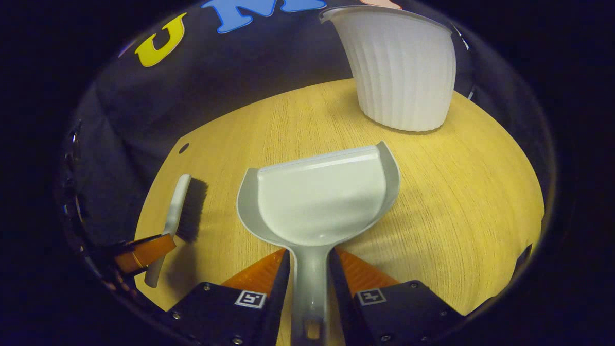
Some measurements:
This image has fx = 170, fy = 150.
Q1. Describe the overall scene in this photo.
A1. A wide-angle view looks down on a light wooden tabletop holding a pale dustpan, a brush and a whitish ribbed bin. Black gripper parts with orange fingers are visible along the lower edge, and dark fabric with colorful letters is in the background.

Q2. From where the camera sits, does the point at x=424, y=202 lie nearer than the point at x=305, y=314? Yes or no?
A2. no

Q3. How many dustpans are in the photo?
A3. There is one dustpan.

Q4. Quick one: the dustpan at x=317, y=197 nearer the lens than the point at x=337, y=282? Yes or no?
A4. no

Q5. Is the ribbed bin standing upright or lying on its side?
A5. The ribbed bin is standing upright.

Q6. How far off is the point at x=315, y=220 from whoever took this picture, in cm?
A6. The depth is 17.0 centimetres.

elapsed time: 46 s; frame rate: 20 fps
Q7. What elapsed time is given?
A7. The elapsed time given is 46 s.

